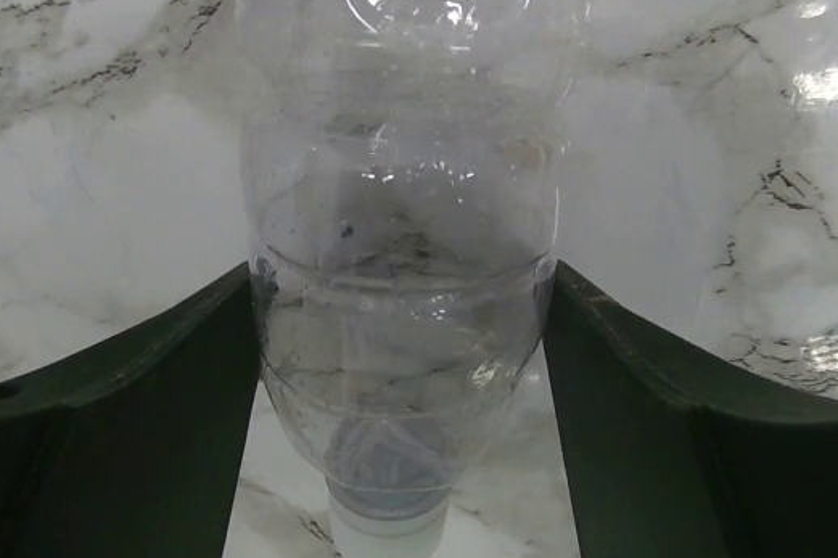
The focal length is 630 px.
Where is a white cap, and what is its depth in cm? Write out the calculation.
Pixel: (373, 544)
Opposite edges: (332, 533), (442, 536)
Size in the image = √((442 - 332)² + (536 - 533)²) = 110 px
True size ≈ 3.3 cm
Distance = focal length · true size / size in the image = 630 · 3.3 / 110 = 18.9 cm
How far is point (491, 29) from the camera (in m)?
0.143
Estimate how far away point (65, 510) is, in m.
0.066
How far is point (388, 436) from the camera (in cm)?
14.1
